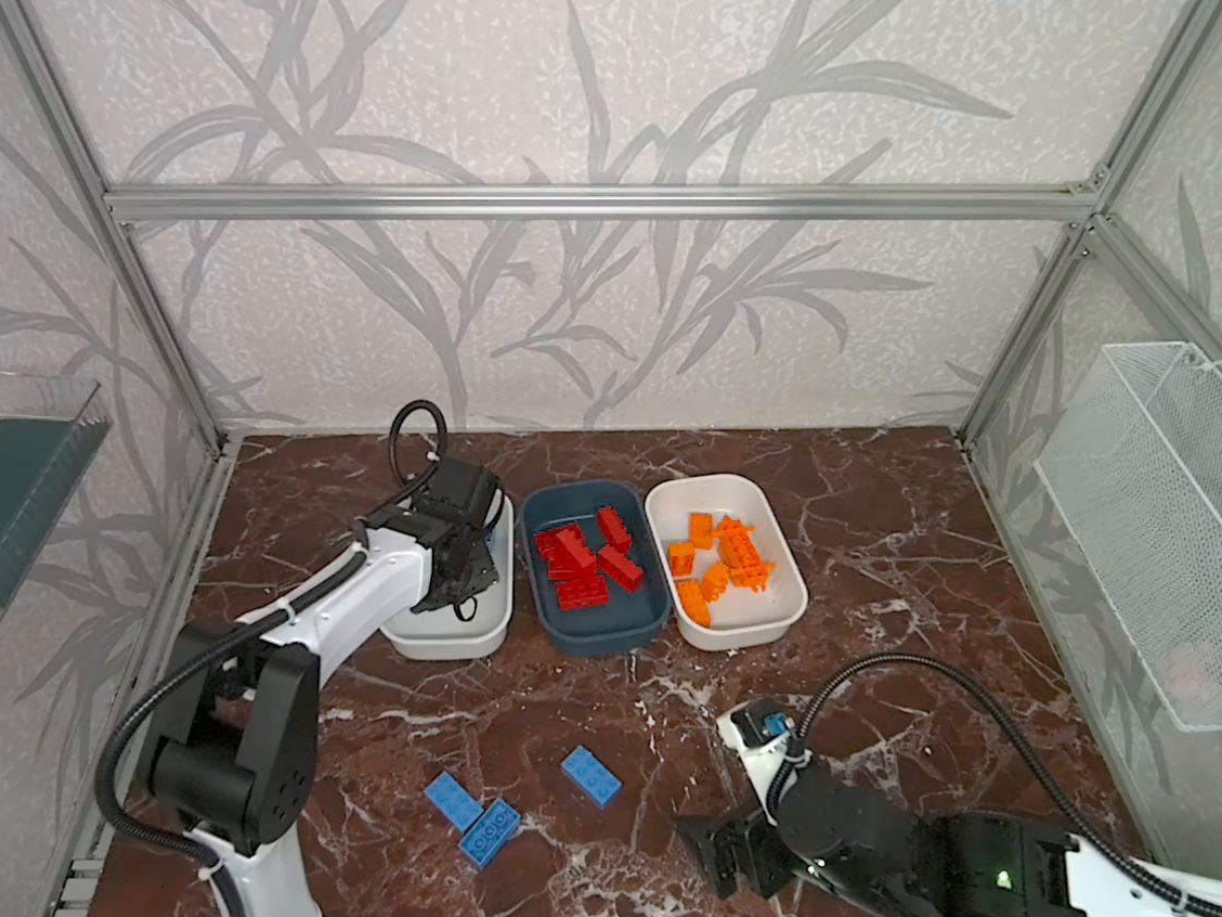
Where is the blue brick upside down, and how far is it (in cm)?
(485, 838), 82.8 cm
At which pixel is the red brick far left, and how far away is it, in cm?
(628, 575), 103.6 cm
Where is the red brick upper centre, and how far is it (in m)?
(614, 530), 1.071 m
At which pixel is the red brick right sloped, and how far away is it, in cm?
(561, 567), 105.0 cm
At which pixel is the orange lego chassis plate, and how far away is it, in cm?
(739, 556), 103.4 cm
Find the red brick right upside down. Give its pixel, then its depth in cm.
(576, 593), 102.0 cm
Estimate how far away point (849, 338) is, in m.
1.152
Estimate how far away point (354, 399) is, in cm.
122.5
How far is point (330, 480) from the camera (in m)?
1.180
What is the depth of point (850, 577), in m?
1.077
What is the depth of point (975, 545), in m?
1.105
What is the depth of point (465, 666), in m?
0.978
